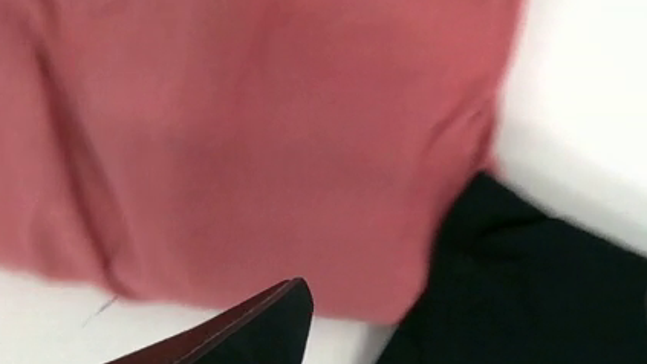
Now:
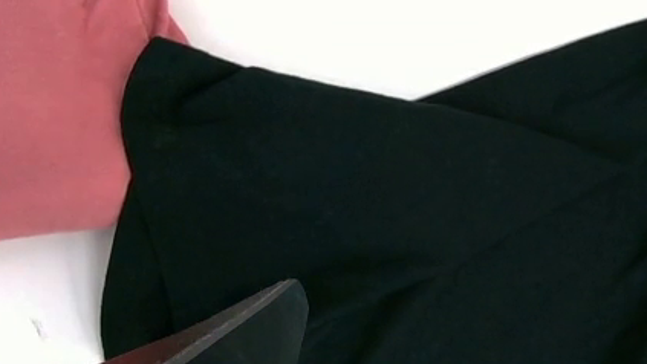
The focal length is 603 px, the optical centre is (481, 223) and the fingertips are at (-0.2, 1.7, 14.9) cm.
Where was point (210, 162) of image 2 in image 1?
[493, 295]
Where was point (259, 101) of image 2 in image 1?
[552, 249]
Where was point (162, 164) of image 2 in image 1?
[454, 288]
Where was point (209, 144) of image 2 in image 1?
[498, 279]
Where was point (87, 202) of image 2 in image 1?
[381, 298]
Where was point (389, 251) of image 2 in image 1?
out of view
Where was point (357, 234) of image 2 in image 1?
out of view
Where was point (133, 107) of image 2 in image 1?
[447, 232]
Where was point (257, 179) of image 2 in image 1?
[528, 320]
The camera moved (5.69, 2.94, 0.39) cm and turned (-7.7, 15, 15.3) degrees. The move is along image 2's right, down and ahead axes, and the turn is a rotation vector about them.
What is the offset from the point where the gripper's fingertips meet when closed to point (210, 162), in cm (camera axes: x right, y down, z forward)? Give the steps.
Same point in image 1: (493, 295)
Lens distortion: small
With the camera's turn undone = (493, 295) rotated by (7.7, -15, -15.3) degrees = (343, 231)
Disparity in x = 343 - 210 = 133 px
Pixels from centre = 343 - 481 = -138 px
Depth = (focal length * move right - pixels from centre * move ahead) / disparity = (603 * 5.69 - (-138) * 0.39) / 133 = (3431.07 - (-53.82)) / 133 = 3484.89 / 133 = 26.2 cm
Right of the camera = (x - centre x) * depth / focal length = (210 - 481) * 26.2 / 603 = -11.8 cm
Down from the camera = (y - centre y) * depth / focal length = (162 - 223) * 26.2 / 603 = -2.7 cm
From the fingertips = (right, down, depth) - fingertips = (-11.8, -2.7, 26.2) - (-0.2, 1.7, 14.9) = (-11.6, -4.4, 11.3) cm
Would the fingertips close on that exact spot? no
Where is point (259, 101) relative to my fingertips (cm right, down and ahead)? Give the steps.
Same point in image 1: (552, 249)
Lens distortion: small
With the camera's turn undone = (552, 249) rotated by (7.7, -15, -15.3) degrees = (388, 170)
Disparity in x = 388 - 259 = 129 px
Pixels from centre = 388 - 481 = -93 px
Depth = (focal length * move right - pixels from centre * move ahead) / disparity = (603 * 5.69 - (-93) * 0.39) / 129 = (3431.07 - (-36.27)) / 129 = 3467.34 / 129 = 26.9 cm
Right of the camera = (x - centre x) * depth / focal length = (259 - 481) * 26.9 / 603 = -9.9 cm
Down from the camera = (y - centre y) * depth / focal length = (101 - 223) * 26.9 / 603 = -5.4 cm
From the fingertips = (right, down, depth) - fingertips = (-9.9, -5.4, 26.9) - (-0.2, 1.7, 14.9) = (-9.7, -7.1, 12.0) cm
Would the fingertips close on that exact spot? no
